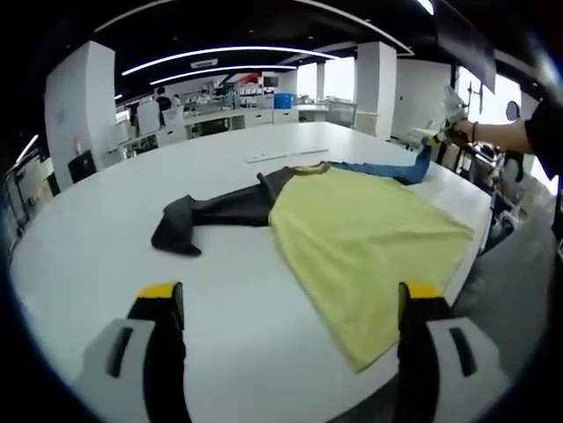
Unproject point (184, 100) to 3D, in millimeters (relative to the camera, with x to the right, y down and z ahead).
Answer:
(-3480, -3572, 4729)

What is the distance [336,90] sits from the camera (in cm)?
524.2

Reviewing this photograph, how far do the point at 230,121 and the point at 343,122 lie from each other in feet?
6.059

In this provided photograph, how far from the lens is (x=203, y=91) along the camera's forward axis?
4.946 m

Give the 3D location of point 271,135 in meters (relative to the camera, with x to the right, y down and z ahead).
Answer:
(-0.083, -0.348, 0.852)

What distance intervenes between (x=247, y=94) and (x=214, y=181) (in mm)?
6263

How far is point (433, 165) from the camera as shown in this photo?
591 mm

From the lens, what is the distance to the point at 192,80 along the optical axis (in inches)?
185.84

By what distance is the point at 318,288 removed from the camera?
20.3 cm

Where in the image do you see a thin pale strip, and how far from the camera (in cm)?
(286, 155), 59.0 cm

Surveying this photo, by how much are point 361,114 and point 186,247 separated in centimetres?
387.9

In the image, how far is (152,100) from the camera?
154.0 centimetres

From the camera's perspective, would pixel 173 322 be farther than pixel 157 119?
No

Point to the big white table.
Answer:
(88, 248)

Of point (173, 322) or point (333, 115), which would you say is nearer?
point (173, 322)

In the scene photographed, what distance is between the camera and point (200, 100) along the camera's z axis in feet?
15.494

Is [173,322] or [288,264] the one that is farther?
[288,264]

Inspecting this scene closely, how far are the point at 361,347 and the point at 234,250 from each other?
0.683ft

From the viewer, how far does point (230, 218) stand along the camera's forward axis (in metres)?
0.306

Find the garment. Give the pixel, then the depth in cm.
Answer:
(369, 228), 28.7 cm
